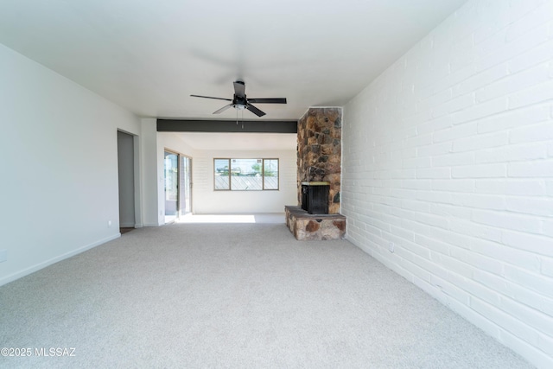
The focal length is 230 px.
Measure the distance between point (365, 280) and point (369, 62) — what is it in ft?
8.52

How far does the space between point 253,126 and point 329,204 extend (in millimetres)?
2667

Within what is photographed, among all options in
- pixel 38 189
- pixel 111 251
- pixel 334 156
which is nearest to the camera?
pixel 38 189

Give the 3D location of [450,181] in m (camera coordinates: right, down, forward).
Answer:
(1.50, -0.02, 2.00)

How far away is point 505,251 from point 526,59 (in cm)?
124

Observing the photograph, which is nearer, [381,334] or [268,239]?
[381,334]

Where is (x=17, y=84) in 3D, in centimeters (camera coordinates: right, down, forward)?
(-298, -116, 267)

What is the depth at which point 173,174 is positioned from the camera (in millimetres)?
6848

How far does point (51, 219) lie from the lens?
3078mm

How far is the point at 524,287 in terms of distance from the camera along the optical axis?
1444 mm

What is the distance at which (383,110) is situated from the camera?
10.3ft

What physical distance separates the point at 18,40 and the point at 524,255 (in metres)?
4.75

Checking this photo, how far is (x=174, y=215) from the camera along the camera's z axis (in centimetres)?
687

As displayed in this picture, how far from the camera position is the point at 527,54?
56.9 inches

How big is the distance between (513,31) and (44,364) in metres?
3.63

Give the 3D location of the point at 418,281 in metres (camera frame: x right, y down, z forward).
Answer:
(1.46, 1.00, 2.39)

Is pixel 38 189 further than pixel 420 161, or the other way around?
pixel 38 189

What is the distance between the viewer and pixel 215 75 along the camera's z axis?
3.19 m

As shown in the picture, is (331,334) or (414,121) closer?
(331,334)

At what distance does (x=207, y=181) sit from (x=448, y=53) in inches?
317

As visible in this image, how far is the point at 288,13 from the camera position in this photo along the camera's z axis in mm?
2020

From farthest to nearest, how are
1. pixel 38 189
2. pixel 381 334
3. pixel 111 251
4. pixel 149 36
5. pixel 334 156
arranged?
pixel 334 156 > pixel 111 251 > pixel 38 189 > pixel 149 36 > pixel 381 334

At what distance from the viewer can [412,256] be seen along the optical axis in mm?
2482
